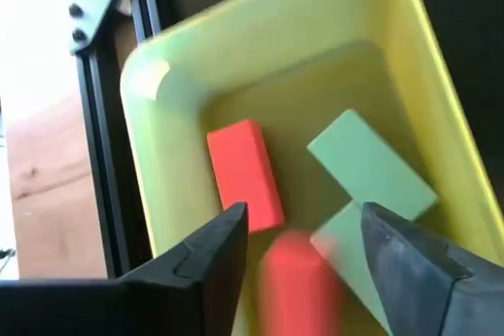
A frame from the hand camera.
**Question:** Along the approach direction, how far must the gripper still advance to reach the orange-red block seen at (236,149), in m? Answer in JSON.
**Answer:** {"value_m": 0.065}

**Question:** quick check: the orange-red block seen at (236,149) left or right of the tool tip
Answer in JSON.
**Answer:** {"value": "left"}

